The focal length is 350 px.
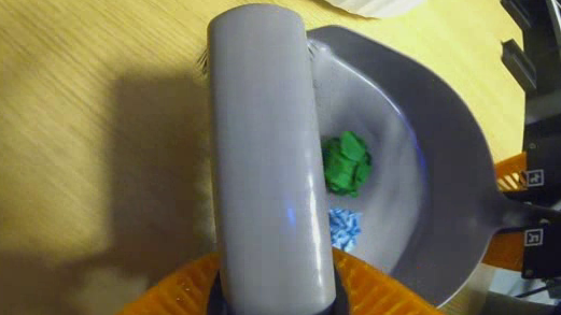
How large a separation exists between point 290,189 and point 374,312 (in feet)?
0.159

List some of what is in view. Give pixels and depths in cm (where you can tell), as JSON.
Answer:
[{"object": "small broom", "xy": [268, 148], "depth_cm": 9.6}, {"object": "grey dustpan", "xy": [430, 181]}, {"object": "blue wad", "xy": [344, 228]}, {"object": "green paper wad", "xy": [347, 161]}]

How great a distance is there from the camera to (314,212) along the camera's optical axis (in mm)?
96

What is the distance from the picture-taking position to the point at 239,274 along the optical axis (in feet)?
0.305

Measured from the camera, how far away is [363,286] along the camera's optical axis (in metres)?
0.102

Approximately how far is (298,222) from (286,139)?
27 millimetres

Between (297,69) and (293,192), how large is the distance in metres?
0.042

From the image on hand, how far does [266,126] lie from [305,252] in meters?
0.042

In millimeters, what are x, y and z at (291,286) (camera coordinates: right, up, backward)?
(3, -42, -92)

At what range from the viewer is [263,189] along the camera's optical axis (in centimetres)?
9.4

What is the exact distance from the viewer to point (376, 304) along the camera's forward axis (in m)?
0.091

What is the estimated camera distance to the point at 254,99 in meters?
0.096

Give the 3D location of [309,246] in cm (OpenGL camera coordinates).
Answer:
(0.8, -2.9, -9.4)

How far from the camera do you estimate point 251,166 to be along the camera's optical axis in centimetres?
9.4

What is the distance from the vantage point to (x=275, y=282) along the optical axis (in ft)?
0.303
